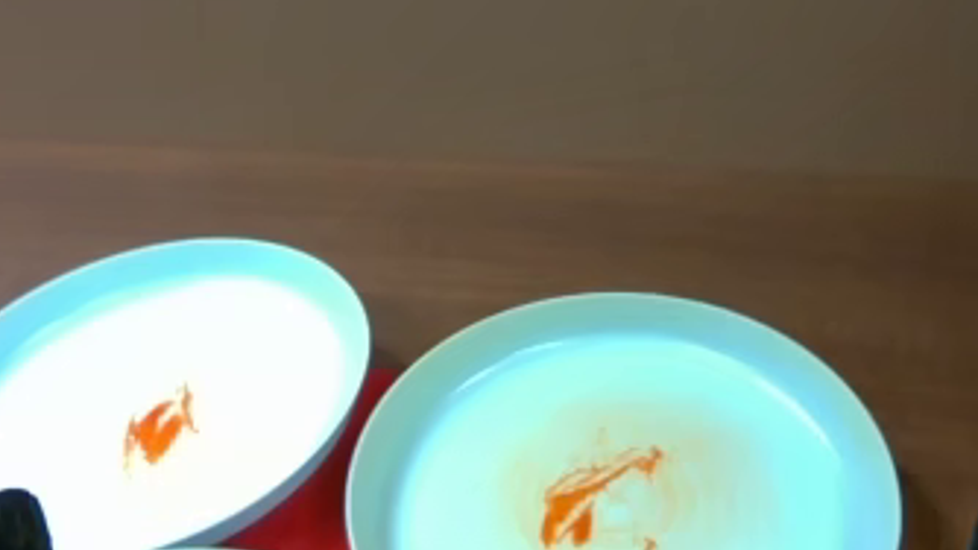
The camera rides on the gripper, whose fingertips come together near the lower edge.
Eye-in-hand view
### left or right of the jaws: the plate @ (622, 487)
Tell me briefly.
Looks like right.

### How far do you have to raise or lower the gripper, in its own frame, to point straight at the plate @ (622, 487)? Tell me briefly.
The gripper should go 166 mm down.

